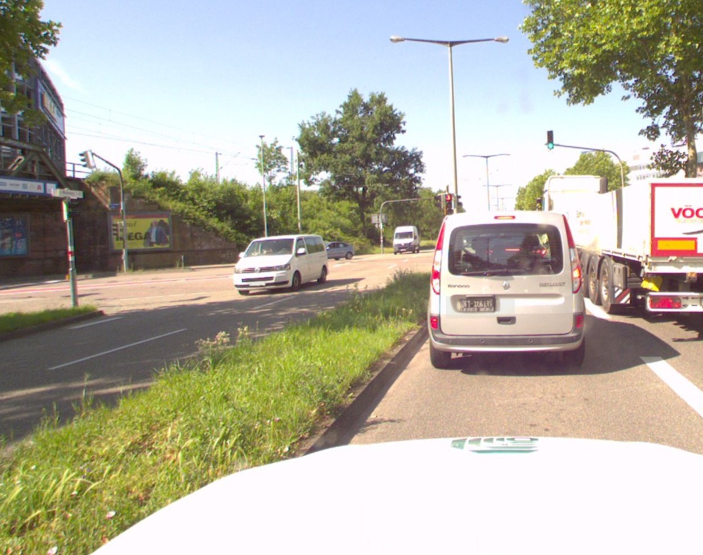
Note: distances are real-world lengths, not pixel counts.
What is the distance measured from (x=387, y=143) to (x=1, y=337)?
218 ft

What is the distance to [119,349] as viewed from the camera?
9.97 meters

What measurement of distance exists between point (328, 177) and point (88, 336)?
67.6 meters

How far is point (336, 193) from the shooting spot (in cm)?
7469

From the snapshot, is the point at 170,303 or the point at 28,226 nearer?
the point at 170,303

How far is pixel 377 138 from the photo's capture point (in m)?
75.2

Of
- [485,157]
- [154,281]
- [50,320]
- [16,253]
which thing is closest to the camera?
[50,320]

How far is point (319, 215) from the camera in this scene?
6436 centimetres

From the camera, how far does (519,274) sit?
19.0ft

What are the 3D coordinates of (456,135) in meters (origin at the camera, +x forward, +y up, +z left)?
(23.82, 6.32, -4.79)

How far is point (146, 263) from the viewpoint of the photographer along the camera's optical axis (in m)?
44.7

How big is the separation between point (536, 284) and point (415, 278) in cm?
929

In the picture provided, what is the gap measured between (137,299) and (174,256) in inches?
983

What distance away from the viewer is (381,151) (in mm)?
71398

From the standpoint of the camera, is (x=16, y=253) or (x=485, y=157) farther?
(x=485, y=157)

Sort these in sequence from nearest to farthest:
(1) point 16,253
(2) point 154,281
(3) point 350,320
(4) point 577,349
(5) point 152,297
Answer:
(4) point 577,349 → (3) point 350,320 → (5) point 152,297 → (2) point 154,281 → (1) point 16,253

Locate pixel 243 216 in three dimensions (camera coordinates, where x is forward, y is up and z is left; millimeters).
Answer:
(49993, 5314, 8474)

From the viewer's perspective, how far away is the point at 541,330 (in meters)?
5.56

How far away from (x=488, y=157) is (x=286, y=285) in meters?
44.5

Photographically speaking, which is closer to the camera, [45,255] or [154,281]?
[154,281]

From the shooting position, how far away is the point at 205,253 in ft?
150

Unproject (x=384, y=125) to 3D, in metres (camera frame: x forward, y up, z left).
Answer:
(75.61, 20.84, -5.02)

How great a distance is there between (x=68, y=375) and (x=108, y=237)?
38.0 metres
